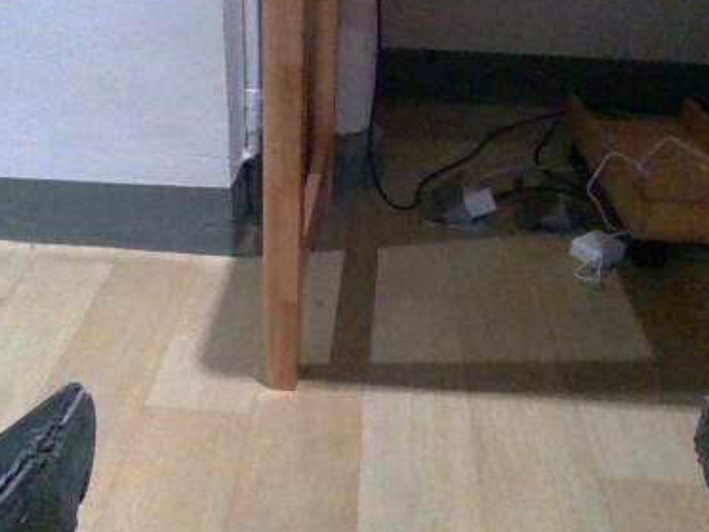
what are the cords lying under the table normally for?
Carrying power or data to devices

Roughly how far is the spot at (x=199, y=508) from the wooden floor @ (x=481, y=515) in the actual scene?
0.263 m

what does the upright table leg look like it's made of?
It looks like it's made of wood.

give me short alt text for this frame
Cables on the floor under a table

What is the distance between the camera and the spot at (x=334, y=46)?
1.116 m

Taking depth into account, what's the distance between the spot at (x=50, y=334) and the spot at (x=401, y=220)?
0.551 m

